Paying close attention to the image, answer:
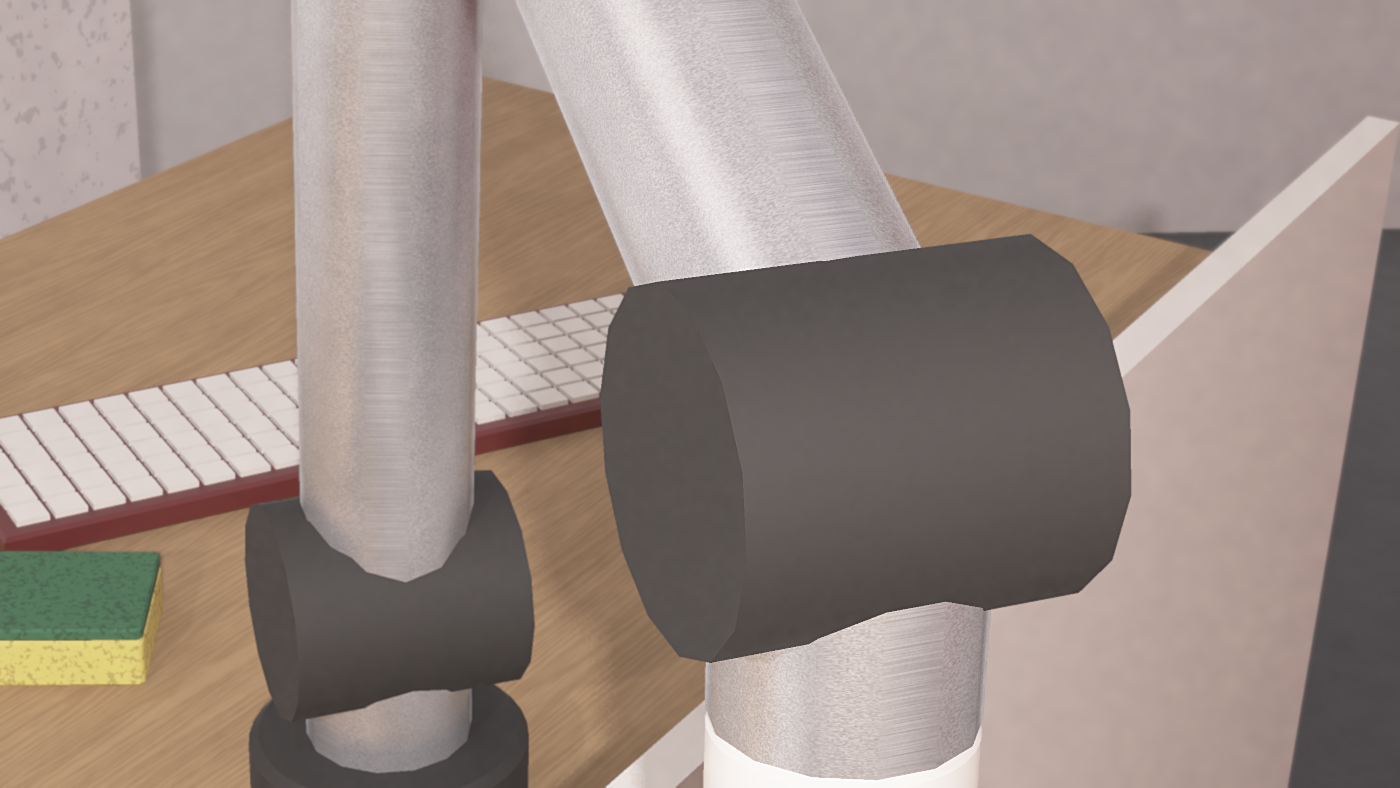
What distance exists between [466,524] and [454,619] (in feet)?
0.122

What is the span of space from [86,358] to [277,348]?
0.106 m

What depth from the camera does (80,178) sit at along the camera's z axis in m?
2.063

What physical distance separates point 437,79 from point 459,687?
260 mm

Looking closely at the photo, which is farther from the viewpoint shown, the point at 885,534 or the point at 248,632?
the point at 248,632

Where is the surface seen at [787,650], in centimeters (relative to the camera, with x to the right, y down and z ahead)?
(2.0, 5.8, 57.0)

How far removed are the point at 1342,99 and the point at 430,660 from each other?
342.2cm

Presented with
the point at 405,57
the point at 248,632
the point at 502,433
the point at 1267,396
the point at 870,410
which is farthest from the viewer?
the point at 1267,396

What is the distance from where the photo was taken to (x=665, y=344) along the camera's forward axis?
556 millimetres

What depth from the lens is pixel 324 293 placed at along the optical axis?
91.0 centimetres

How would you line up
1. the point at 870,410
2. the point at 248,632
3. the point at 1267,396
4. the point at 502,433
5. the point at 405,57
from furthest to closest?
the point at 1267,396, the point at 502,433, the point at 248,632, the point at 405,57, the point at 870,410

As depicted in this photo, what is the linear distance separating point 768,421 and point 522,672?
1.624ft

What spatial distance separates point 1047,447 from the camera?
1.813 ft

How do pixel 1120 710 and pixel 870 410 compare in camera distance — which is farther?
pixel 1120 710

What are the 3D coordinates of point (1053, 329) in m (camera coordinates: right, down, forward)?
(0.079, -0.014, 0.559)

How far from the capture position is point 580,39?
625mm

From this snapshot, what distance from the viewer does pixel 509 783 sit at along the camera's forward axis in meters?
1.013

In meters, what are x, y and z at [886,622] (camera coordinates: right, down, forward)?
(0.042, 0.051, 0.562)

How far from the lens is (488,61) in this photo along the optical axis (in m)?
3.906

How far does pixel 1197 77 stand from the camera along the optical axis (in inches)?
160.86

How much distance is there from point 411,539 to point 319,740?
0.355 ft

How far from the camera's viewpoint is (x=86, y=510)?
1.227 meters
